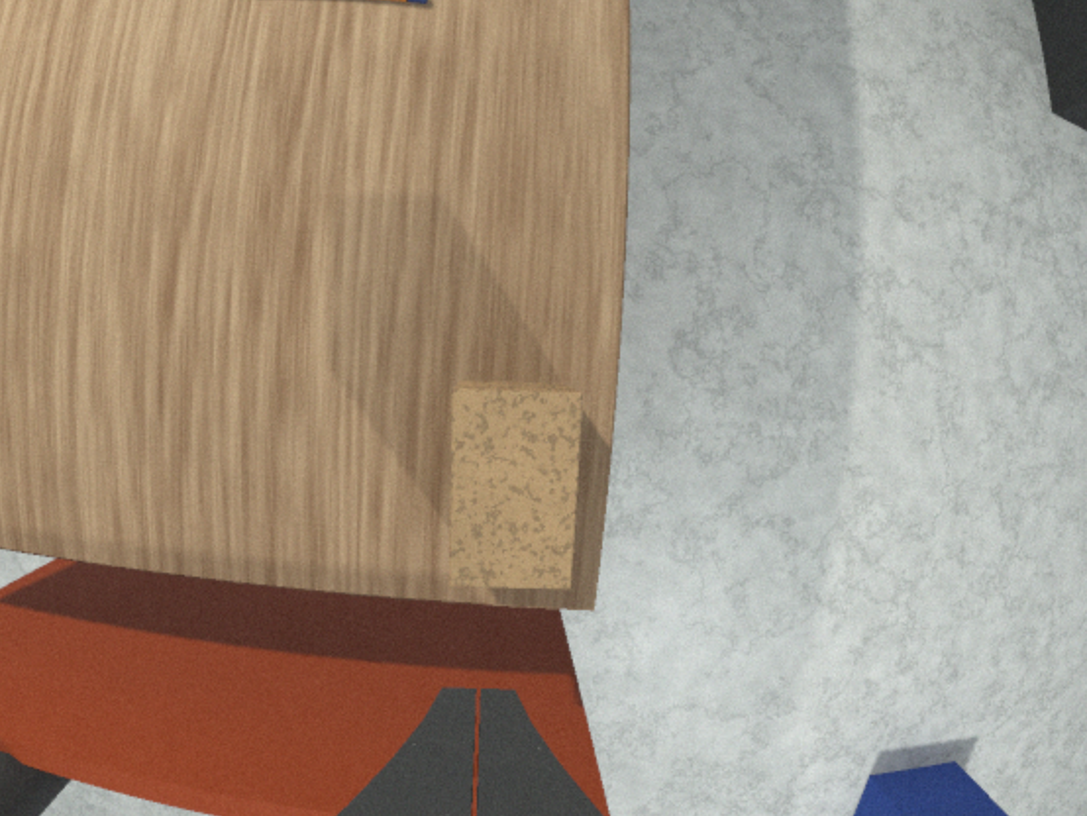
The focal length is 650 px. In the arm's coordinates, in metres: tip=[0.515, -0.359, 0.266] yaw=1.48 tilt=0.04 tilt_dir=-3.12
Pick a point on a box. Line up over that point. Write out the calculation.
Box: pixel (513, 483)
Spot straight below the gripper: (487, 467)
Gap right in the image: about 0.013 m
Gap up in the image: about -0.008 m
Image right, in the arm's axes = (cos(yaw), sin(yaw)) = (cos(1.48), sin(1.48)) = (0.091, 0.996)
Image up, in the arm's axes = (-sin(yaw), cos(yaw)) = (-0.996, 0.091)
Move = gap right * image right + gap up * image up = 0.013 * (0.091, 0.996) + (-0.008) * (-0.996, 0.091) = (0.009, 0.012) m
Goal = tip + move = (0.515, -0.359) + (0.009, 0.012) = (0.524, -0.347) m
Distance to move = sqrt(0.009^2 + 0.012^2) = 0.015 m
Lined up to begin with (within 0.02 m)? 0.015 < 0.02, so yes
